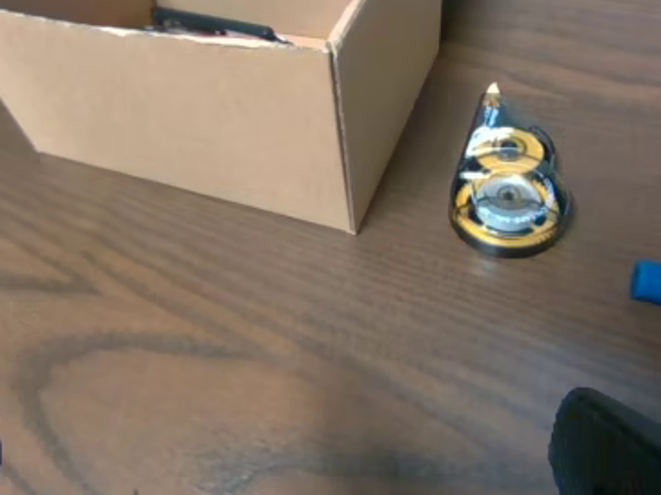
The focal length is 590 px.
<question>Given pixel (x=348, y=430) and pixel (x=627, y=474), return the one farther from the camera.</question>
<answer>Pixel (x=348, y=430).</answer>
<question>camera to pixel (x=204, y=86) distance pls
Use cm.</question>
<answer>About 21.5 centimeters.</answer>
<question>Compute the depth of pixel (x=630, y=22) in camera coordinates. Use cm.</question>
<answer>About 32.9 centimeters.</answer>
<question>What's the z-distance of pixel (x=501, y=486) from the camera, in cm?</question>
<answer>About 20.0 centimeters.</answer>
